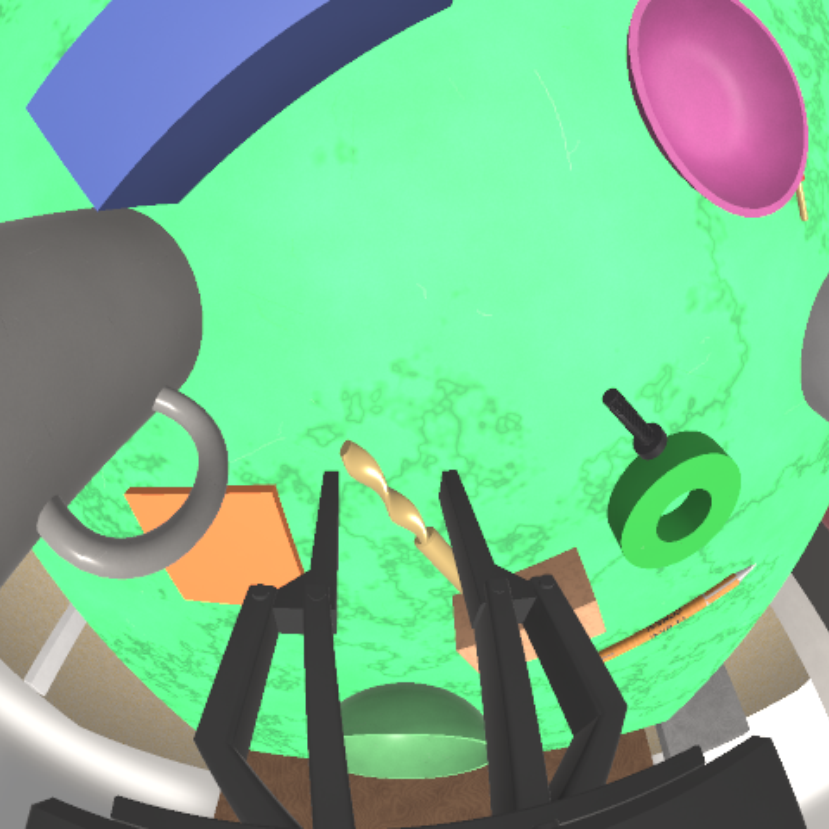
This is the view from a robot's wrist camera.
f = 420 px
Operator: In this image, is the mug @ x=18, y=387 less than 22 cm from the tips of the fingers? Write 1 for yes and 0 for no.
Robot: 1
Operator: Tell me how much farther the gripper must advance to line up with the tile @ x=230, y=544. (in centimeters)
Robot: 1.4 cm
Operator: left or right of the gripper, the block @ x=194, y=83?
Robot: Left
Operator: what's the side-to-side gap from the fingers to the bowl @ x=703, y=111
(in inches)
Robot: Right by 4.4 in
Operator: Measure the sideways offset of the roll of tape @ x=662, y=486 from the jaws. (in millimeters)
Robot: Right by 113 mm
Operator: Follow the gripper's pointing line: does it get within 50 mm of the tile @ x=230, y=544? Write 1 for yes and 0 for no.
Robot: 0
